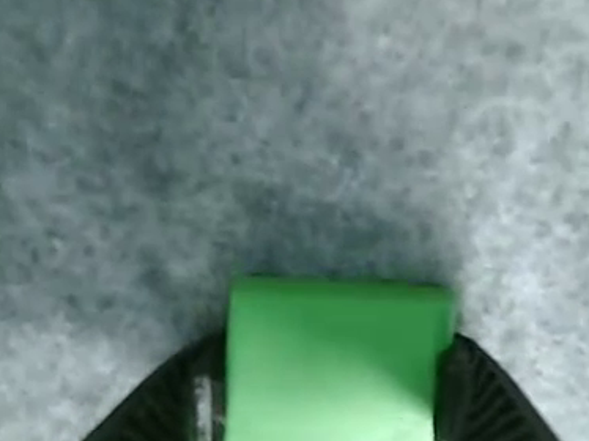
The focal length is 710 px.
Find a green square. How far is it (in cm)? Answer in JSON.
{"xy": [331, 358], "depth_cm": 11.7}
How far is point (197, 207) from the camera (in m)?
0.13
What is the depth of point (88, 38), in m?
0.12
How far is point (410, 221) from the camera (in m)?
0.14
